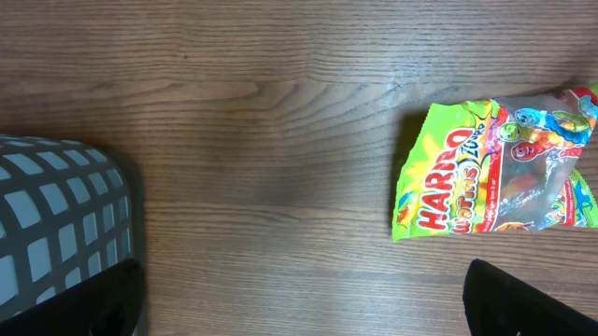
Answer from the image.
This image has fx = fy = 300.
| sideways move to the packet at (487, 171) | right by 16.5 cm |
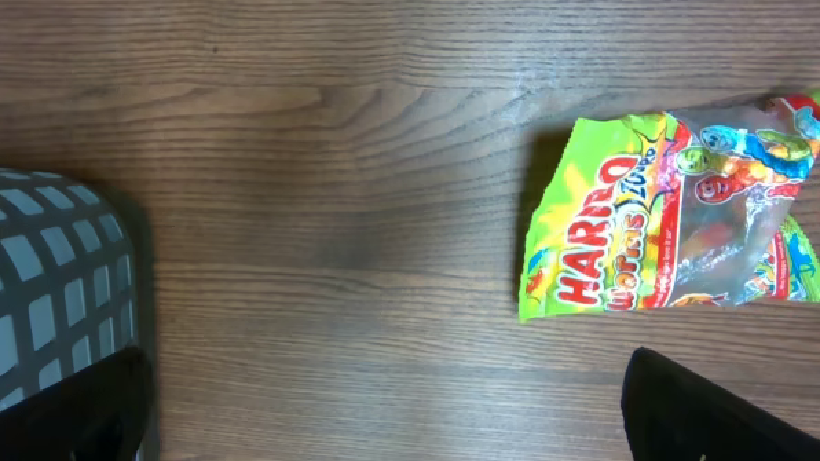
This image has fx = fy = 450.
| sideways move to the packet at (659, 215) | right by 16.6 cm |
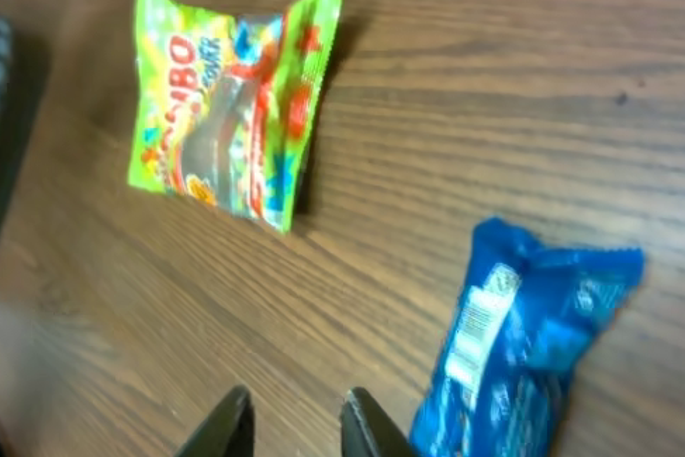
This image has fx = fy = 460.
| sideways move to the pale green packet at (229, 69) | left by 3.8 cm |
